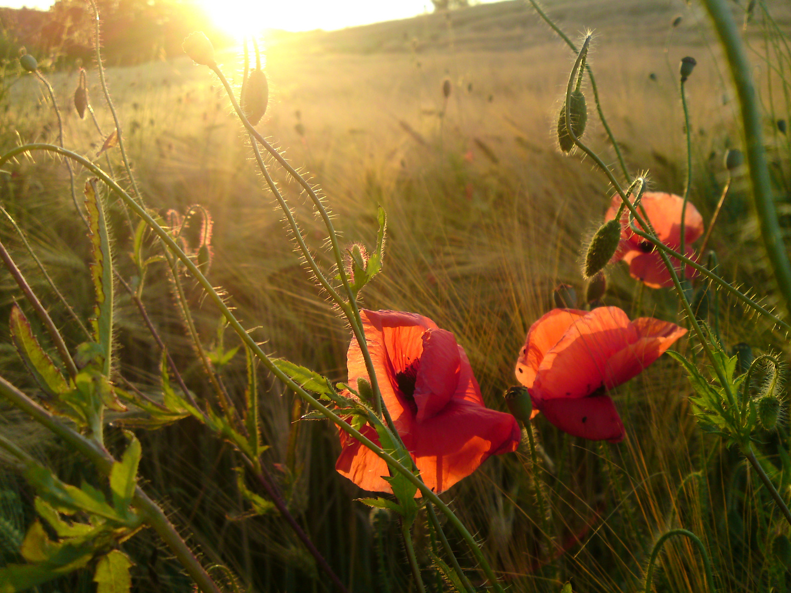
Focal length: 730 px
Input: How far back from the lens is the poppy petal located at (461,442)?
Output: 23.6 centimetres.
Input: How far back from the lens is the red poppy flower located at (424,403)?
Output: 23.5 centimetres.
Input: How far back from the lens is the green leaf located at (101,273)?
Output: 21.8 centimetres.
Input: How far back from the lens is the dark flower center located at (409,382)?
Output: 27.6 centimetres.
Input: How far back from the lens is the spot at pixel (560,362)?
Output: 26.5 centimetres.
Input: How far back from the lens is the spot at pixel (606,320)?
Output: 27.3 centimetres.
